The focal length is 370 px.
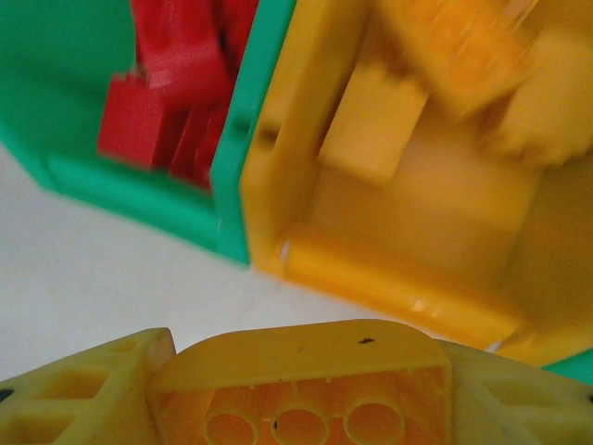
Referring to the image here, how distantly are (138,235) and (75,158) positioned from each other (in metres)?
0.058

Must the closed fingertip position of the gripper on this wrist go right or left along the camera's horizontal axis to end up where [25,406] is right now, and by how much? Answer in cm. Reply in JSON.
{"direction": "left", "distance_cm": 4.6}

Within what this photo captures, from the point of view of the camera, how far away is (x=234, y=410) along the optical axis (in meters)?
0.067

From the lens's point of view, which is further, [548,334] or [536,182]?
[536,182]

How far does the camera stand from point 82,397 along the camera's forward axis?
7.1 centimetres

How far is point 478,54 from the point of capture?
135 millimetres

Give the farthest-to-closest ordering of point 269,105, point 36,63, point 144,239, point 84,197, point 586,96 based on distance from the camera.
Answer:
point 144,239
point 84,197
point 36,63
point 586,96
point 269,105

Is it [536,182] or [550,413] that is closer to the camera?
[550,413]

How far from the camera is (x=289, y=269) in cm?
15.2

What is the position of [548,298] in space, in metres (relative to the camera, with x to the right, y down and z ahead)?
(0.090, 0.027, 0.129)

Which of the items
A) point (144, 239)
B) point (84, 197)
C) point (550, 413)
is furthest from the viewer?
point (144, 239)

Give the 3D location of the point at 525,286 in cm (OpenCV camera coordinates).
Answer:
(9.4, 2.6, 14.6)

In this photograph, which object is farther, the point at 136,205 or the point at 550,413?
the point at 136,205

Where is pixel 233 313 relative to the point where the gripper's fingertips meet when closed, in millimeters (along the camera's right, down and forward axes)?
(-35, 17, 109)

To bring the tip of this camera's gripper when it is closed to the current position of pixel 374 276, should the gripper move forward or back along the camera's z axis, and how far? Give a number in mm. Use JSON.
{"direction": "forward", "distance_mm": 46}

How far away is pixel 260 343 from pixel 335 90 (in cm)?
11.3

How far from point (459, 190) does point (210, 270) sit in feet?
0.445

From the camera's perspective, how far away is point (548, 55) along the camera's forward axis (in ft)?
0.435

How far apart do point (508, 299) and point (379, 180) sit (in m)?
0.073

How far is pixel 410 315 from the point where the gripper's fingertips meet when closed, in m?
0.070

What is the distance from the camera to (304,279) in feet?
0.506

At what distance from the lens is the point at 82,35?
16.8cm

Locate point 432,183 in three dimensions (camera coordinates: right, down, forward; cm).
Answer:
(6.6, -1.9, 17.4)

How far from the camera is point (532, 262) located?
14.8 centimetres

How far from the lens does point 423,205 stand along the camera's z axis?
0.577 ft

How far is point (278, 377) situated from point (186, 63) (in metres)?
0.134

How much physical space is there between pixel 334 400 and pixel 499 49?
136 millimetres
